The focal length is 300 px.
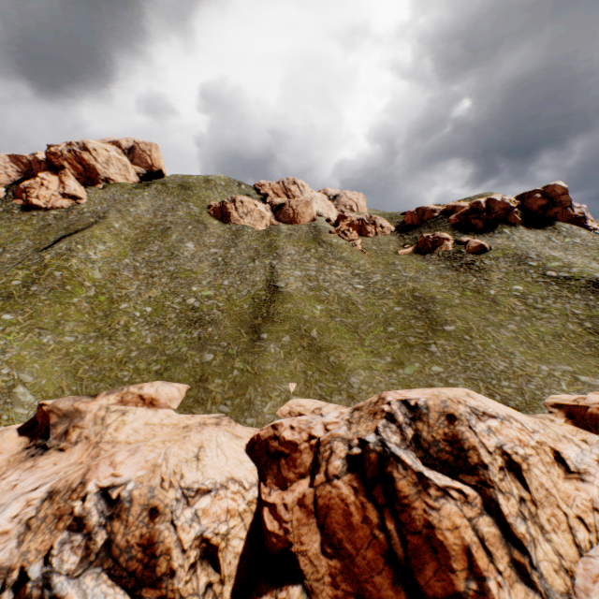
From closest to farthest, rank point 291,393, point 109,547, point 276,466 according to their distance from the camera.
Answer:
point 109,547 → point 276,466 → point 291,393

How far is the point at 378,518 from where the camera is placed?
47.2 feet

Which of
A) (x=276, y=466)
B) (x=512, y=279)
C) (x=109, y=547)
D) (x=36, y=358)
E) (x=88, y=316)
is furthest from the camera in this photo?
(x=512, y=279)

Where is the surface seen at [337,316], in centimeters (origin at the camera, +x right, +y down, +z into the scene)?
(479, 219, 3788)

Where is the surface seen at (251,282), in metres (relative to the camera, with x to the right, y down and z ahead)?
(-7.49, -2.69, 46.56)

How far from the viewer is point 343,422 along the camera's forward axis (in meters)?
19.0

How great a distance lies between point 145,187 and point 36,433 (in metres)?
68.6

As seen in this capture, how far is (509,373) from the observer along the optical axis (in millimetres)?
26438

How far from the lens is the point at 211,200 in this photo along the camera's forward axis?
255 ft

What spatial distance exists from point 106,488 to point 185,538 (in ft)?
15.4

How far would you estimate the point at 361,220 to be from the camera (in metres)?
65.8

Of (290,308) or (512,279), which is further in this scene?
(512,279)

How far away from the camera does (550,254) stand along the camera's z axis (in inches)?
1778

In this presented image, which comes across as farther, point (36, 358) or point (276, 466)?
point (36, 358)

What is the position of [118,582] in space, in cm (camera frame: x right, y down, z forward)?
(-822, 1286, 1360)

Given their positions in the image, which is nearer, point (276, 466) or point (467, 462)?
point (467, 462)

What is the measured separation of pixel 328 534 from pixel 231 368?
18562 millimetres

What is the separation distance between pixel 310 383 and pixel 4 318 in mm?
35674

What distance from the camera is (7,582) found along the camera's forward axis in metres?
12.6

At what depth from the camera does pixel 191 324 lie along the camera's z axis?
127 feet

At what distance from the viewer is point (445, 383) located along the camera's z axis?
87.1ft

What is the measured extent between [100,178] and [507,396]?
91.4 metres

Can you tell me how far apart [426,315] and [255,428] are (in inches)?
951
